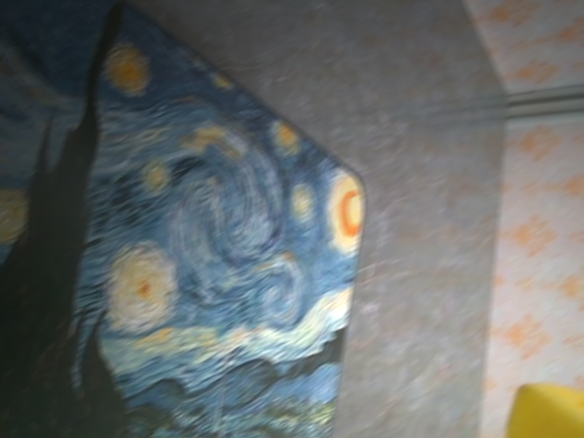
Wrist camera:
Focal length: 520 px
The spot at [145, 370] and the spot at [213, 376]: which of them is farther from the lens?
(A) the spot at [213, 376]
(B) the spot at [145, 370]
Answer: (A)
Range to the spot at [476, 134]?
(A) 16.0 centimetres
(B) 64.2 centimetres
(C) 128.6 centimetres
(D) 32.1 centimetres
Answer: (B)
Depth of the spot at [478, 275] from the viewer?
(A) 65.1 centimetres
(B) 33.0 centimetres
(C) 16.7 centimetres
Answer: (A)
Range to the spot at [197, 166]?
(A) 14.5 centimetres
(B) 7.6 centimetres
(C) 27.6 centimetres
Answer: (A)
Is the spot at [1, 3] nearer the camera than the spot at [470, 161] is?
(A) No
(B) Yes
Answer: (B)
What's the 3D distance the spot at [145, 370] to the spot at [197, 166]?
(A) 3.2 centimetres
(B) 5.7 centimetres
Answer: (B)
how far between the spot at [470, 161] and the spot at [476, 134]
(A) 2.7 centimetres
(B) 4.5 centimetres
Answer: (B)
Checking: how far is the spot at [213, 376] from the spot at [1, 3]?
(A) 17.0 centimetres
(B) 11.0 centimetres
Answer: (B)
